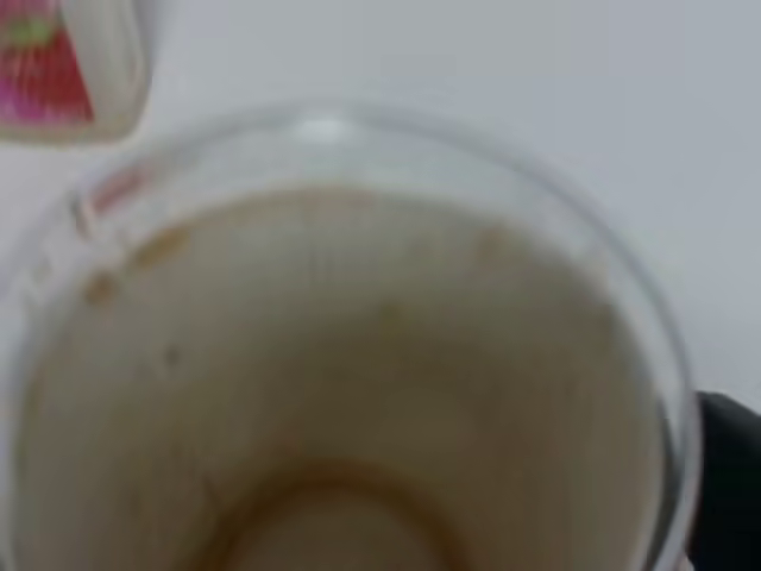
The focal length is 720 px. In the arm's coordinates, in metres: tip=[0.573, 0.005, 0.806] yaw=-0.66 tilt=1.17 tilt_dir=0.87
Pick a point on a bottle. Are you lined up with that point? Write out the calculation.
Bottle: at (73, 54)
Spot straight below the gripper: (373, 566)
Offset right in the image ≈ -0.088 m
Offset up in the image ≈ 0.135 m
Image right, in the arm's axes = (cos(yaw), sin(yaw)) = (cos(-0.66), sin(-0.66)) = (0.790, -0.613)
Image up, in the arm's axes = (-sin(yaw), cos(yaw)) = (0.613, 0.790)
Move = offset right · image right + offset up · image up = -0.088 · (0.790, -0.613) + 0.135 · (0.613, 0.790) = (0.013, 0.161) m
Target = tip + move = (0.573, 0.005) + (0.013, 0.161) = (0.586, 0.166) m
Length of the move = √(0.013² + 0.161²) = 0.162 m
Lined up (within 0.02 m)? 0.162 ≥ 0.02, so no
